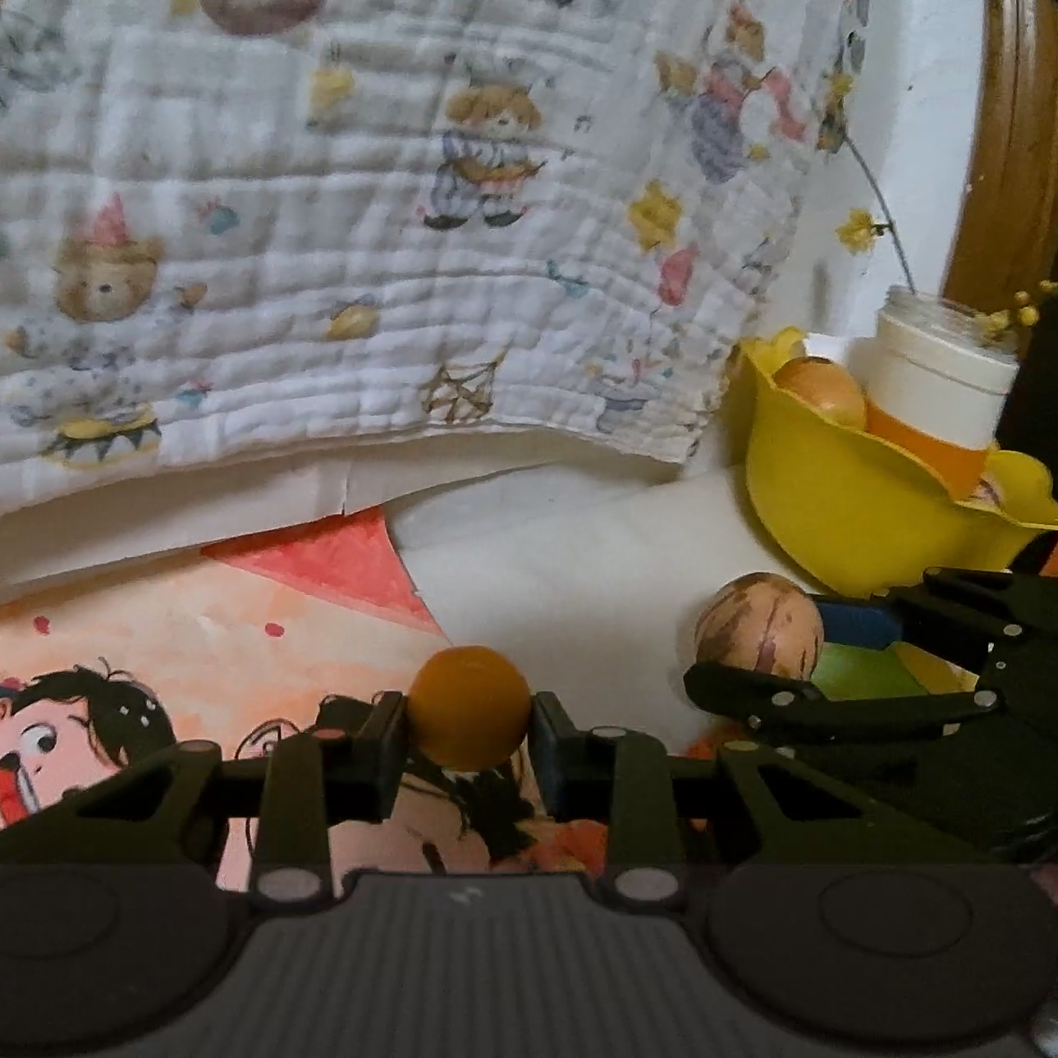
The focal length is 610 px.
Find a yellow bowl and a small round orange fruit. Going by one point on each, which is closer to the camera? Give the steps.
Yellow bowl: at (861, 515), depth ≈ 23.9 cm
Small round orange fruit: at (469, 700), depth ≈ 15.0 cm
Depths: 15.0 < 23.9
Closer to the camera: small round orange fruit
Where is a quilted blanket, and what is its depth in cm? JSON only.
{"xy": [108, 237], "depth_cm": 12.2}
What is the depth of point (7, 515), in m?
0.151
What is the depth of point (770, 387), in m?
0.260
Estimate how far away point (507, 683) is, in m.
0.153
